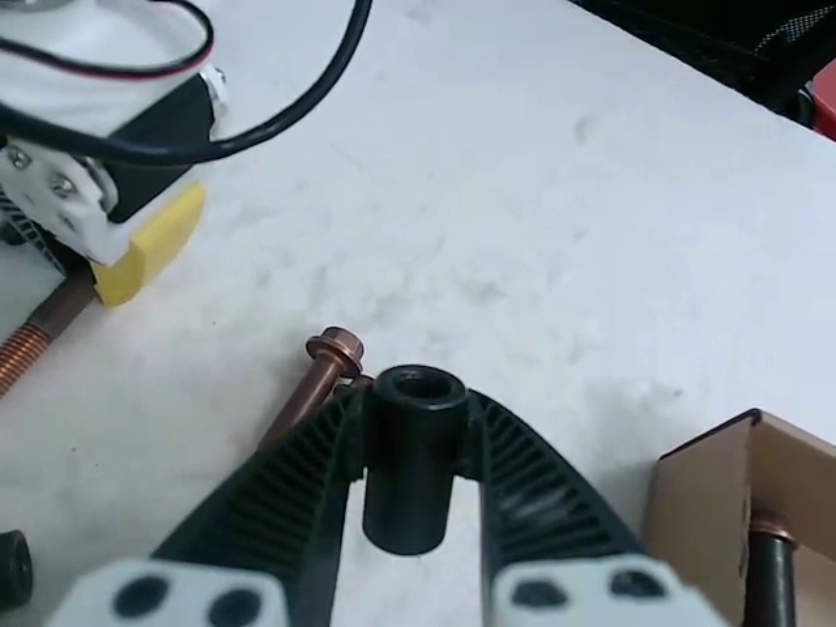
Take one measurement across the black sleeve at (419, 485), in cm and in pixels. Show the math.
Physical size ≈ 4.3 cm
Edges: (417, 554), (423, 366)
Size in pixels = sqrt((423 - 417)^2 + (554 - 366)^2) = 188 px
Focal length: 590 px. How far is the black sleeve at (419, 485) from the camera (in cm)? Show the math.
Depth = focal length * physical size / size in pixels = 590 * 4.3 / 188 = 13.5 cm
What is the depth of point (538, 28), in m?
0.36
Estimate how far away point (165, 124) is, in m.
0.13
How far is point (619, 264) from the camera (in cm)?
27.3
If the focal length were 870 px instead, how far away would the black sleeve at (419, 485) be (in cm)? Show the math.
Depth = focal length * physical size / size in pixels = 870 * 4.3 / 188 = 19.9 cm
